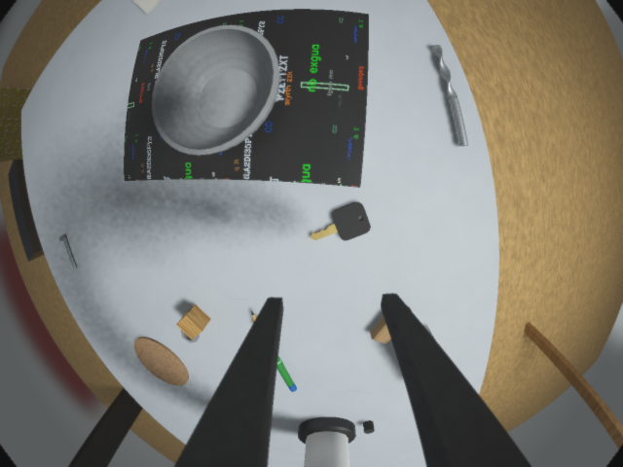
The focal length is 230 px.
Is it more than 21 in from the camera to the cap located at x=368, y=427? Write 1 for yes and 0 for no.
0

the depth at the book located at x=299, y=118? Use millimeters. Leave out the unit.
137

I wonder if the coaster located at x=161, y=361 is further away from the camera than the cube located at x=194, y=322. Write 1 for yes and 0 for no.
1

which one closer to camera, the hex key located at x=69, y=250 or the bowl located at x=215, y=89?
bowl

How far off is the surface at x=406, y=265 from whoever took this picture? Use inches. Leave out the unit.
7.7

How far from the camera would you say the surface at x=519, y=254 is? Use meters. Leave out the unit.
1.035

